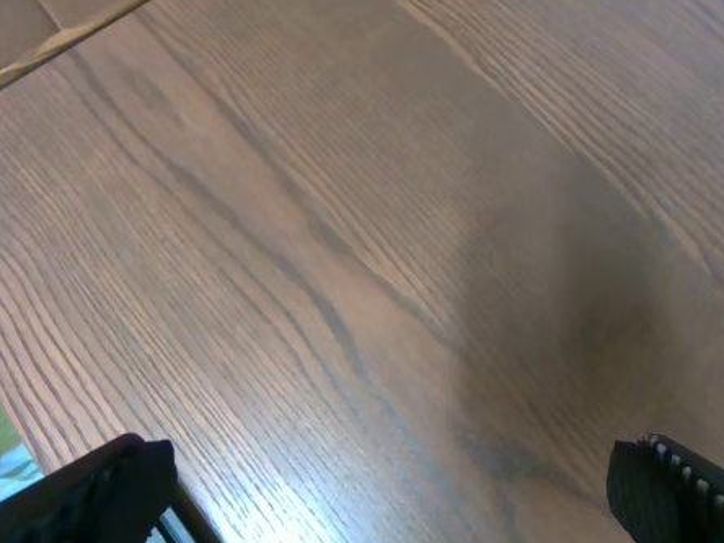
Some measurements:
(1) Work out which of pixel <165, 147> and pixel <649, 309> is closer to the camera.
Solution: pixel <649, 309>
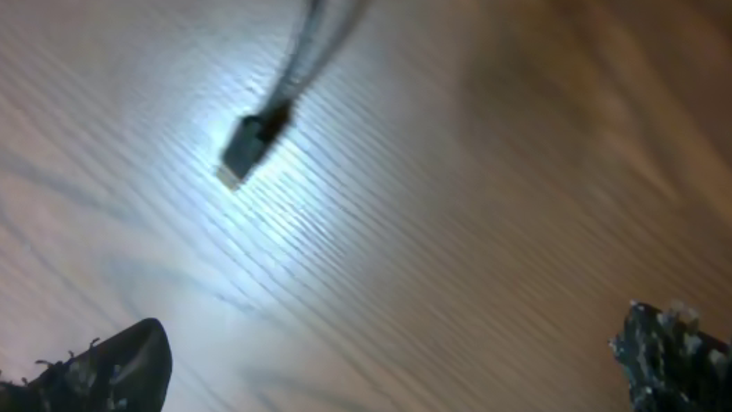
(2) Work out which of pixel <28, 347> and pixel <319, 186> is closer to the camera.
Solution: pixel <319, 186>
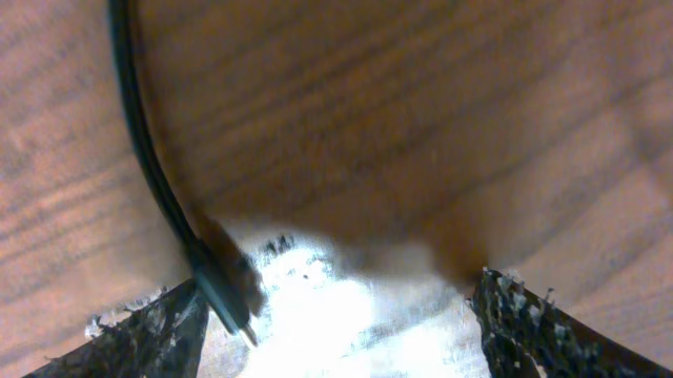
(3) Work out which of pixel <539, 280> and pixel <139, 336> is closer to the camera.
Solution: pixel <139, 336>
